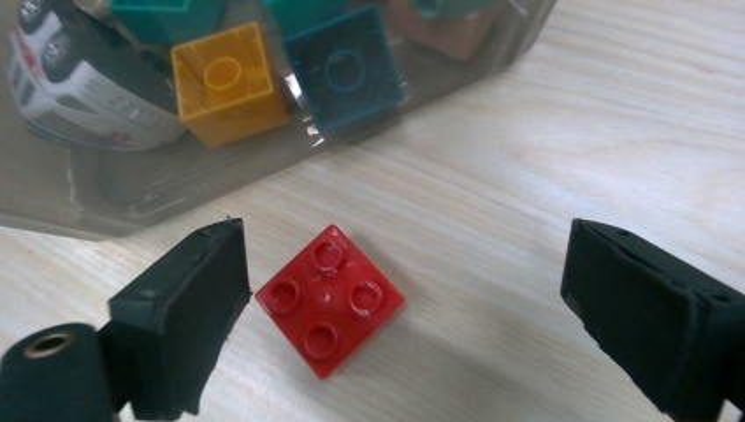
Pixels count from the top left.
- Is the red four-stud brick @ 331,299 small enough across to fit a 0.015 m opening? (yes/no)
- No
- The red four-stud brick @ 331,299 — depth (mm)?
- 107 mm
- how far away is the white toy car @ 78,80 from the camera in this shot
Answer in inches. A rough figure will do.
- 4 in
